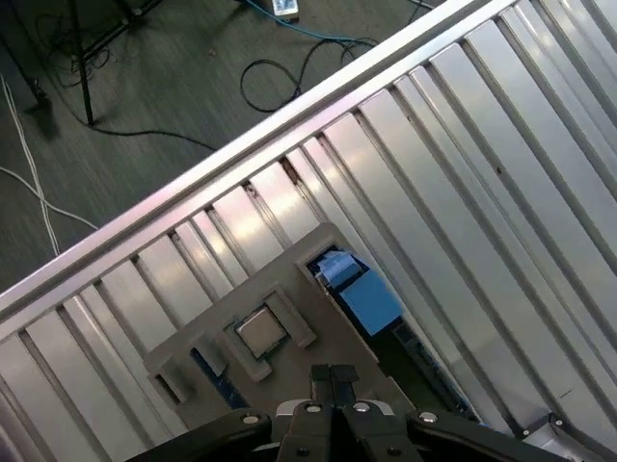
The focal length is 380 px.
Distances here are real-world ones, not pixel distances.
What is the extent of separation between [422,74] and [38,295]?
40.5cm

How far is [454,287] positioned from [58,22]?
141.3 cm

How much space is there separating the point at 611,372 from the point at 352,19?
3.935ft

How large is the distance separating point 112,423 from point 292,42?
3.825ft

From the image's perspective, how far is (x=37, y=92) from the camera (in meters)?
1.13

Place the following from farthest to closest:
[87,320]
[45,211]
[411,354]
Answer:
[45,211] → [87,320] → [411,354]

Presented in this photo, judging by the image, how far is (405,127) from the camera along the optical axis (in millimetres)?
351

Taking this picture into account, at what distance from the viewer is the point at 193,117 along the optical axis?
1182mm

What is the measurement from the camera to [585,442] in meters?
0.30

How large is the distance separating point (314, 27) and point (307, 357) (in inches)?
45.83

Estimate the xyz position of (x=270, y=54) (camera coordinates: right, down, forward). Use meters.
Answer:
(-0.112, -0.569, 1.194)

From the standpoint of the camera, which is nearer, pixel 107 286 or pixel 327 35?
pixel 107 286

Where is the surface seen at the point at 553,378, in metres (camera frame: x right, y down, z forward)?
(0.225, 0.131, 0.344)

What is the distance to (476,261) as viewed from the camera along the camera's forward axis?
347mm

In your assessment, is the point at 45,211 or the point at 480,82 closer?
the point at 480,82

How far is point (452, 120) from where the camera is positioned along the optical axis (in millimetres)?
352

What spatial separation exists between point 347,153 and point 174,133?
38.21 inches

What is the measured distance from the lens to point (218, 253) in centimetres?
34.4

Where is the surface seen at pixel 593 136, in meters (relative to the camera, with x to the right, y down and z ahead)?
(0.268, -0.093, 0.353)

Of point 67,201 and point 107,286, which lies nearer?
point 107,286

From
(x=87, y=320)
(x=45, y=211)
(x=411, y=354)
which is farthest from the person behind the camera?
(x=45, y=211)

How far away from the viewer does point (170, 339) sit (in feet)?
1.09

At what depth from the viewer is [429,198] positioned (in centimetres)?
34.9
